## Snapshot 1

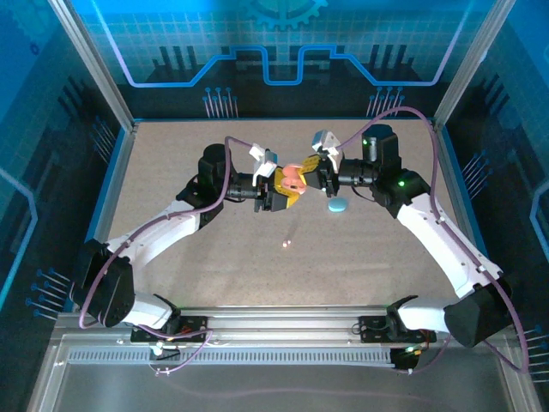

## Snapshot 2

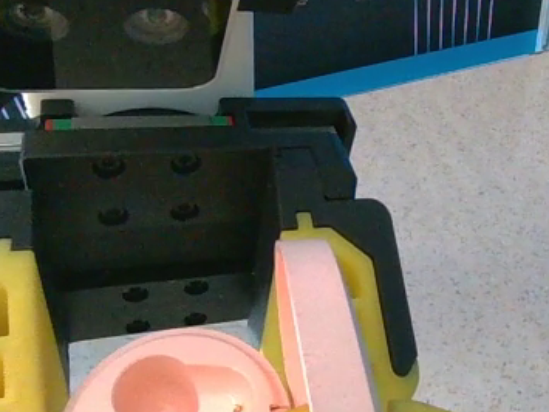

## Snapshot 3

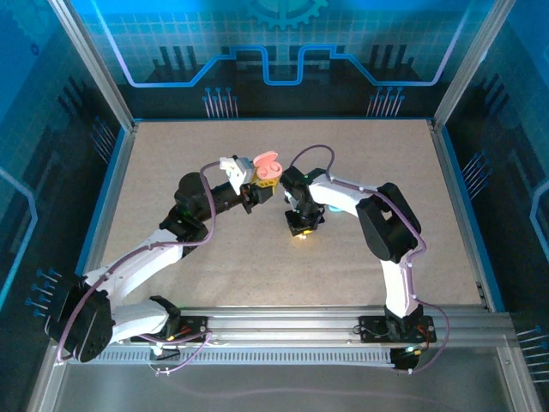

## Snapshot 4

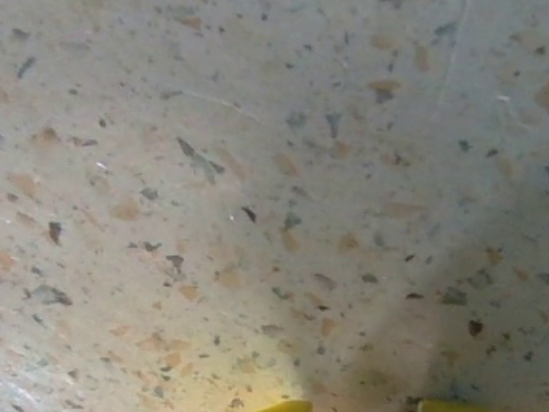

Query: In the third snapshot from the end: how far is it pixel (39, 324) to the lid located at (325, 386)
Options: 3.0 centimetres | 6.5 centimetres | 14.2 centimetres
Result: 6.5 centimetres
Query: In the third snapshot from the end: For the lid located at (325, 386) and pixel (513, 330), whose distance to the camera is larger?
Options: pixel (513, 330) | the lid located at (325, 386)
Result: pixel (513, 330)
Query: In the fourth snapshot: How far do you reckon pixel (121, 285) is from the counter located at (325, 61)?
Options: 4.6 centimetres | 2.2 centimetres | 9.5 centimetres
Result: 4.6 centimetres
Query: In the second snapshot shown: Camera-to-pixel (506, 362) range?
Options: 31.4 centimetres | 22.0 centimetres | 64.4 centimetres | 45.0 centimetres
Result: 45.0 centimetres
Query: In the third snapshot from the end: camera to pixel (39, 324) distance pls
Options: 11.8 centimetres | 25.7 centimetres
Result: 11.8 centimetres
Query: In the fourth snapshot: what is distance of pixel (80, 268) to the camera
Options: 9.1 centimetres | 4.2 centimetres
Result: 9.1 centimetres
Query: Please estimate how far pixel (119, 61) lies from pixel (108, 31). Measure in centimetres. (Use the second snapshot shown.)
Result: 0.8 centimetres
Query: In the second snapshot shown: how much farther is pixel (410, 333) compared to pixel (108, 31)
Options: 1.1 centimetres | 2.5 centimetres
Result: 2.5 centimetres
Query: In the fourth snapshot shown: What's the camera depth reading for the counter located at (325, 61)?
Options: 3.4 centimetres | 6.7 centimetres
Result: 6.7 centimetres
